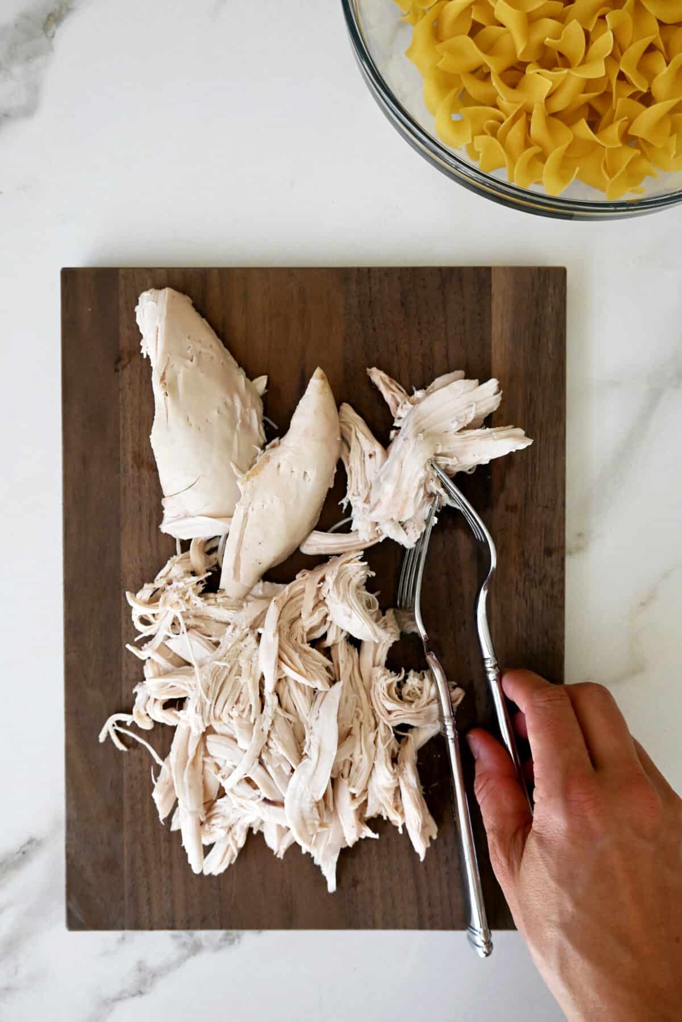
What is the distance between the whole chicken breast piece at (196, 416) and the dark walnut cutting board at (133, 554), measured point to point in centimetres? Tell me briefly.

Just about 6.7 cm.

How far is the silver fork at (450, 733) from me, looking through this camera in centimetres? Tell me briefly.

35.6 cm from the camera.

Where along the depth axis is the dark walnut cutting board at (133, 554), counting from the camera in centimetres? Tell me briefly.

The camera is 37.3 cm from the dark walnut cutting board at (133, 554).

